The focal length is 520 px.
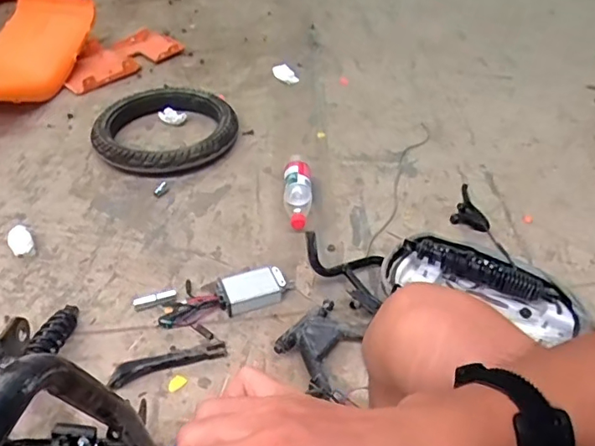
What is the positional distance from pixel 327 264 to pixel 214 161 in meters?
0.39

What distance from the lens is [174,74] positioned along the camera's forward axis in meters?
1.49

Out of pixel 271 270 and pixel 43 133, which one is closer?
pixel 271 270

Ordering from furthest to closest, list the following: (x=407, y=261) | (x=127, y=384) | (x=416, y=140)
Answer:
(x=416, y=140) > (x=407, y=261) > (x=127, y=384)

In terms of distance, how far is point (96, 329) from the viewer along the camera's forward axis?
93.0 centimetres

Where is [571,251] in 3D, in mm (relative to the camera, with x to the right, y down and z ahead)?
(569, 58, 1080)

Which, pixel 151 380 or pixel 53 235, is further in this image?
pixel 53 235

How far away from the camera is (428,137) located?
1.30 m

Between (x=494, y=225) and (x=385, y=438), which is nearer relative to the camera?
(x=385, y=438)

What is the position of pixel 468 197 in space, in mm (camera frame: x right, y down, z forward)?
(374, -56, 1143)

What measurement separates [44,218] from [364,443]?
3.394ft

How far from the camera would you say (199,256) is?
1055 millimetres

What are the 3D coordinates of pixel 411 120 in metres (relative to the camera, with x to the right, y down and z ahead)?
(0.293, -0.263, 1.334)

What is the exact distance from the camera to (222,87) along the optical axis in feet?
4.77

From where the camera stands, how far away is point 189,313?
94.9cm

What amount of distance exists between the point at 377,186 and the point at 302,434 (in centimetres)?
97.3

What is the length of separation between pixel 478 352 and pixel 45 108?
1.36 m

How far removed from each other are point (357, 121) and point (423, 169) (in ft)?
0.75

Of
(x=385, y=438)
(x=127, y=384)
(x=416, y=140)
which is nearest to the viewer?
(x=385, y=438)

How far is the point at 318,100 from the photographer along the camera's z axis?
4.554 ft

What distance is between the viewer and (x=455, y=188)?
119.0 cm

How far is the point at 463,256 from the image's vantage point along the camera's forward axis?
978 millimetres

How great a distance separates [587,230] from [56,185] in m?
1.17
